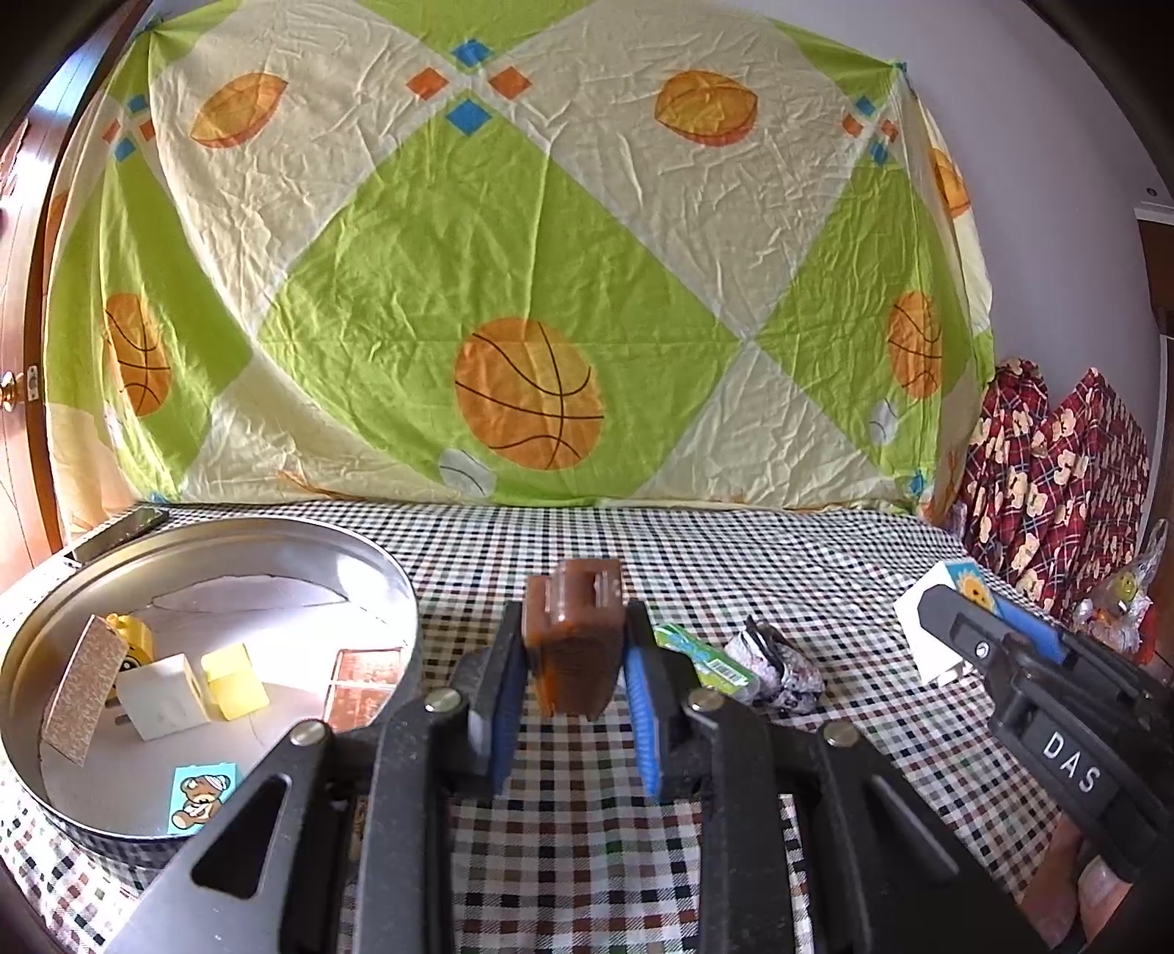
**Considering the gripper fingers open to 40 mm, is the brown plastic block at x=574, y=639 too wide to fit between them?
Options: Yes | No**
No

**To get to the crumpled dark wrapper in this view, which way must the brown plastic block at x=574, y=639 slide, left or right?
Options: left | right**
right

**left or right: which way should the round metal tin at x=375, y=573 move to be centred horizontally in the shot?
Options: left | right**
right

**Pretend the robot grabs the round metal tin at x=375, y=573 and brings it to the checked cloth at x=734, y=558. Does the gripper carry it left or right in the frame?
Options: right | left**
right

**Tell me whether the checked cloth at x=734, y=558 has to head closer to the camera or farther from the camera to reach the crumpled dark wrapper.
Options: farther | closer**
closer

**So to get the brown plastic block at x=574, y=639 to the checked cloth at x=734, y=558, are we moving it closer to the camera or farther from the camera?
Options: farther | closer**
farther

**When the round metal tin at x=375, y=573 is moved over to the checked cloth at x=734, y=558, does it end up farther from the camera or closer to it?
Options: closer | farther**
farther

